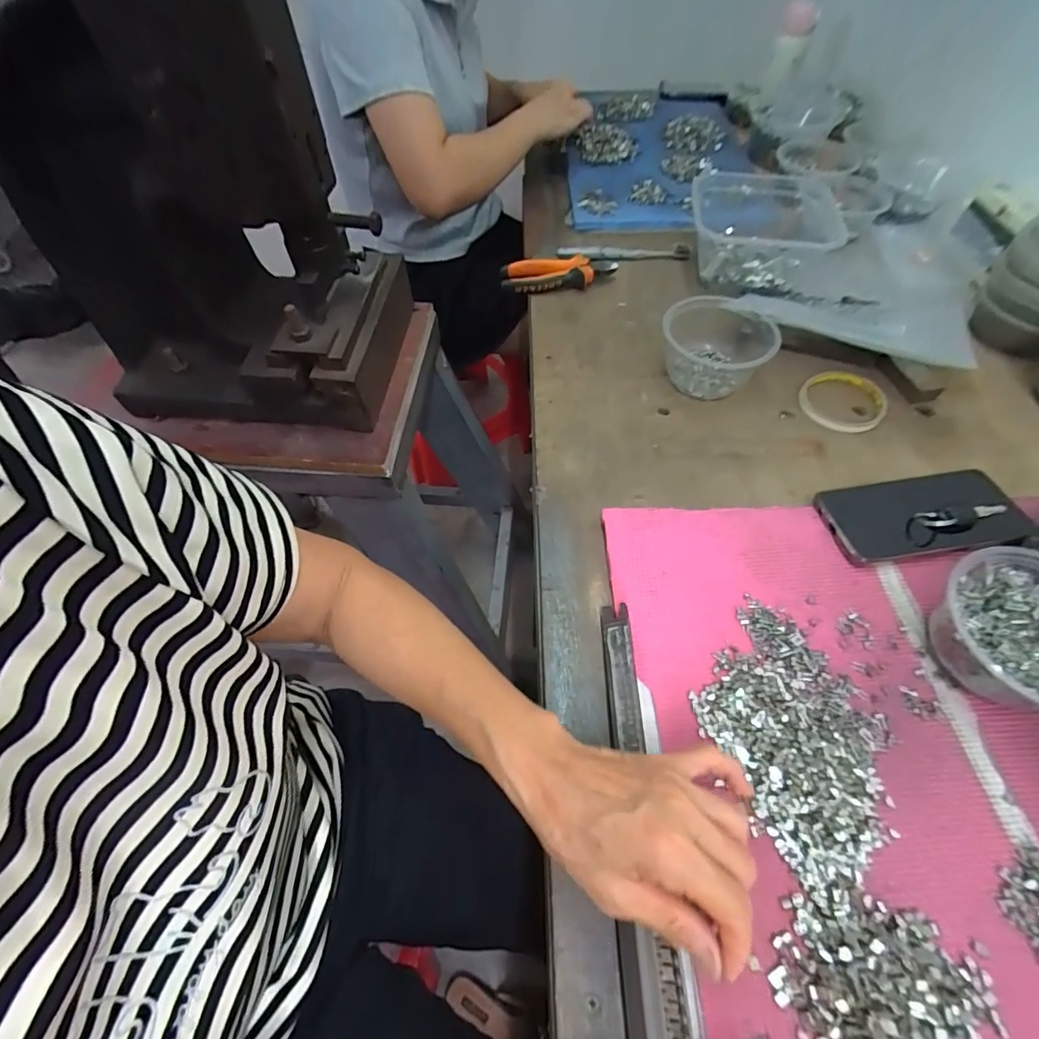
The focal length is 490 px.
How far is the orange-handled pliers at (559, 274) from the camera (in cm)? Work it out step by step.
Edges: (501, 278), (616, 270)
Physical size across the line of sight ≈ 15.3 cm
Size in the image = √((616 - 501)² + (278 - 270)²) = 115 px
Distance from the camera = focal length · physical size / size in the image = 490 · 15.3 / 115 = 65.2 cm
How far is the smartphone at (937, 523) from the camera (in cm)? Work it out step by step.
Edges: (830, 530), (1015, 502)
Physical size across the line of sight ≈ 16.2 cm
Size in the image = √((1015 - 830)² + (530 - 502)²) = 187 px
Distance from the camera = focal length · physical size / size in the image = 490 · 16.2 / 187 = 42.4 cm
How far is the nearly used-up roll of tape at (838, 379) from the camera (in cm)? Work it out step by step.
Edges: (797, 400), (887, 400)
Physical size across the line of sight ≈ 9.7 cm
Size in the image = 887 - 797 = 90 px
Distance from the camera = focal length · physical size / size in the image = 490 · 9.7 / 90 = 52.8 cm
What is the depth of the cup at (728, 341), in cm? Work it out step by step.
Edges: (663, 346), (781, 346)
Physical size across the line of sight ≈ 12.9 cm
Size in the image = 781 - 663 = 118 px
Distance from the camera = focal length · physical size / size in the image = 490 · 12.9 / 118 = 53.6 cm
